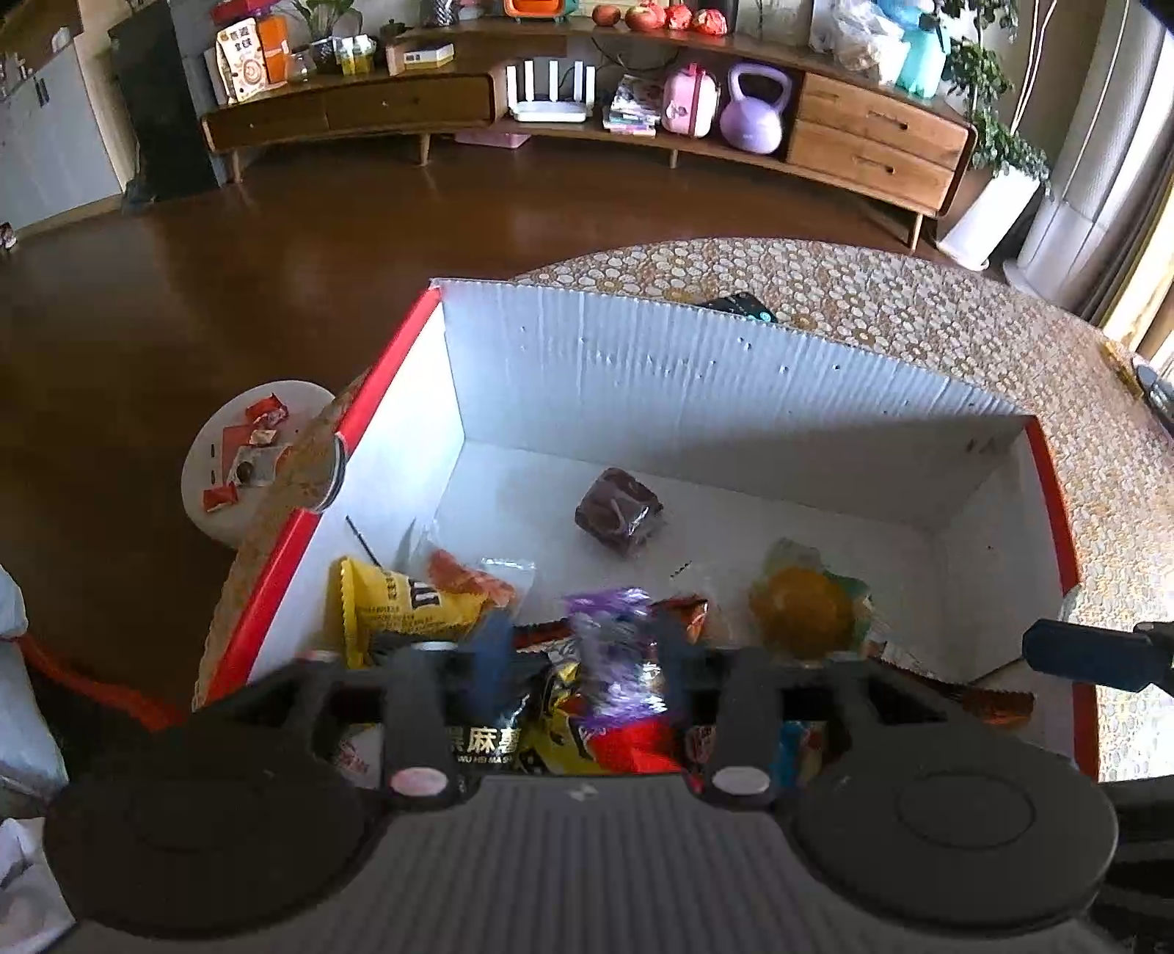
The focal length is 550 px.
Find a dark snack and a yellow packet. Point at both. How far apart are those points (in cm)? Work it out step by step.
Dark snack: at (617, 511), depth ≈ 24.7 cm
Yellow packet: at (376, 597), depth ≈ 18.0 cm
Offset across the image ≈ 9.2 cm
Depth offset = 24.7 − 18.0 = 6.7 cm
Distance = √(offset across the image² + depth offset²) = √(9.2² + 6.7²) = 11.4 cm
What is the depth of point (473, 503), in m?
0.277
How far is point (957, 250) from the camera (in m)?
1.306
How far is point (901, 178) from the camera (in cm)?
116.7
